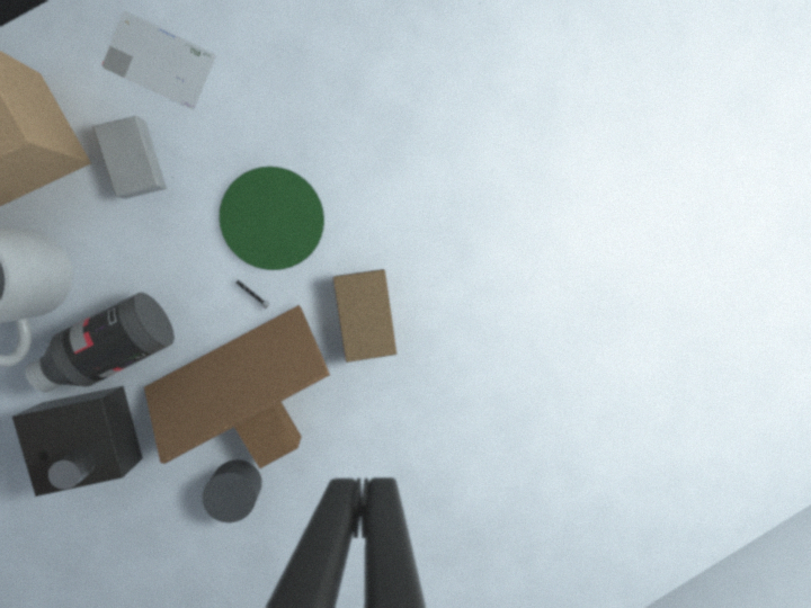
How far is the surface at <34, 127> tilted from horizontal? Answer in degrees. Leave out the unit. 90
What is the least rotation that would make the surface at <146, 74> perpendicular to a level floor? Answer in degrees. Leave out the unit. 90
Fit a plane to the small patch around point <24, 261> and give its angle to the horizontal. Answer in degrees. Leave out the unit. 90
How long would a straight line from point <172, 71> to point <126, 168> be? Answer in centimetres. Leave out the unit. 9.9
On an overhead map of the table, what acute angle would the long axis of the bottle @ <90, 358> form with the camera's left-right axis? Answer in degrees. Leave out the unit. 27
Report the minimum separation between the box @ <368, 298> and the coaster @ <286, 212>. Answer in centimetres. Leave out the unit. 3.0
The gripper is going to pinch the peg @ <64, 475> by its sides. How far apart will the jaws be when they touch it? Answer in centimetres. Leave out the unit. 2.5
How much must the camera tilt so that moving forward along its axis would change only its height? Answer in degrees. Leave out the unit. 8
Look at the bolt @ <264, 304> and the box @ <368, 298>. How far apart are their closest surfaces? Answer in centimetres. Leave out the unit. 6.4
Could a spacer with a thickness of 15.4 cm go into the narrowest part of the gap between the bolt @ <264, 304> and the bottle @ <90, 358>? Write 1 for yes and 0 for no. 0
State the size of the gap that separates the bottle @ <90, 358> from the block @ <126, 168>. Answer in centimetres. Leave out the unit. 8.6
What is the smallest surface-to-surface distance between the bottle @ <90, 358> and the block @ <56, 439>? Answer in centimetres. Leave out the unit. 1.0
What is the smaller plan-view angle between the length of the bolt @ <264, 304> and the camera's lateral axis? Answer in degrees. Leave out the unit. 41
